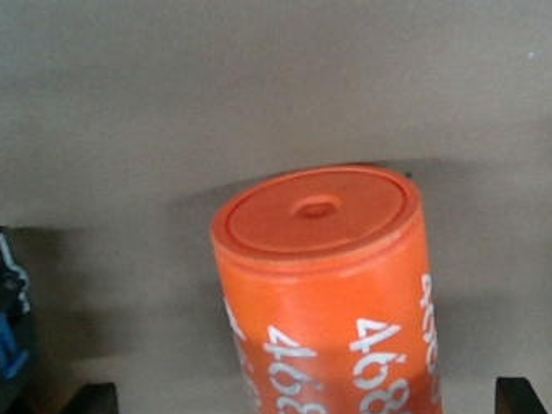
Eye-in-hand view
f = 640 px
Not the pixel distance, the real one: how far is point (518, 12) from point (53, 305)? about 14.1 cm
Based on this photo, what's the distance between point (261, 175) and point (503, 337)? about 8.3 cm
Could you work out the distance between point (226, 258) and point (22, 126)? about 6.4 cm
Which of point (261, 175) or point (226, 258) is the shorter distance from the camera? point (226, 258)
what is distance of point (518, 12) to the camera about 13.9 cm
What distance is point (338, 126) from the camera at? about 15.4 cm
